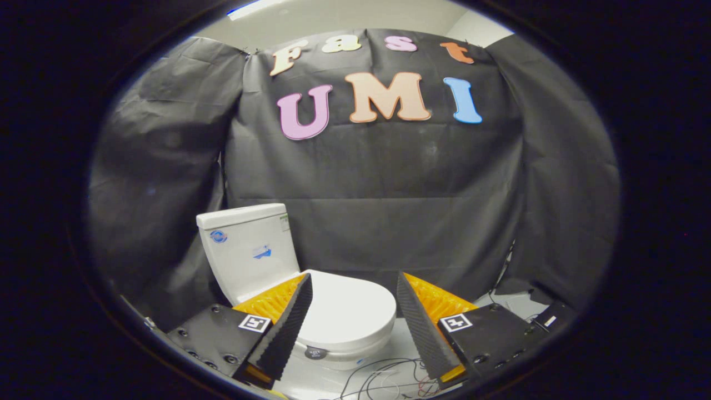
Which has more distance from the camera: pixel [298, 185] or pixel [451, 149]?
That's pixel [298, 185].
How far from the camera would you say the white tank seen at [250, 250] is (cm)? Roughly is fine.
Its depth is about 47 cm.
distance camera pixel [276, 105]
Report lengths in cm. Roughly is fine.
Maybe 74 cm.
